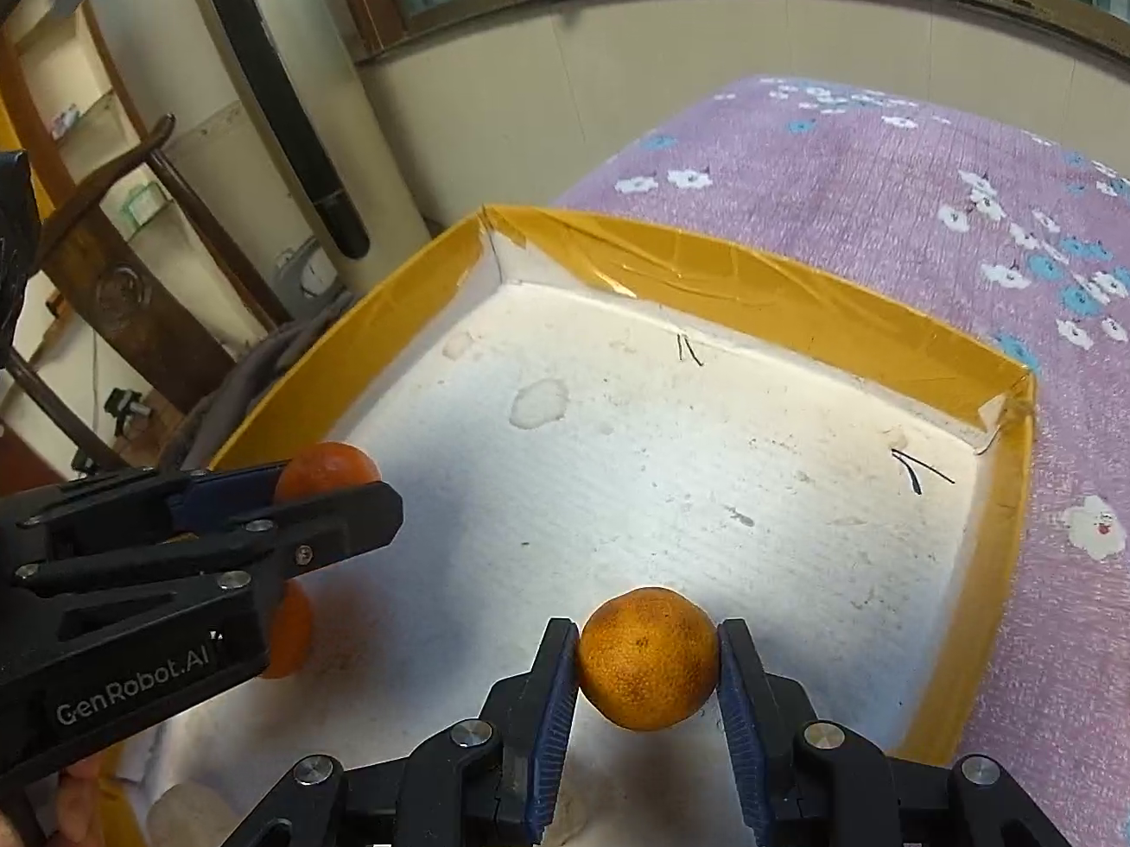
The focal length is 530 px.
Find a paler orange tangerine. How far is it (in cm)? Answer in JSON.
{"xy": [647, 660], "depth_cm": 10.0}
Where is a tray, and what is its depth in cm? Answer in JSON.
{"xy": [428, 611], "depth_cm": 15.4}
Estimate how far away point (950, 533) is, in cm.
14.4
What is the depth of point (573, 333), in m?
0.21
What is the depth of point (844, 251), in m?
0.22
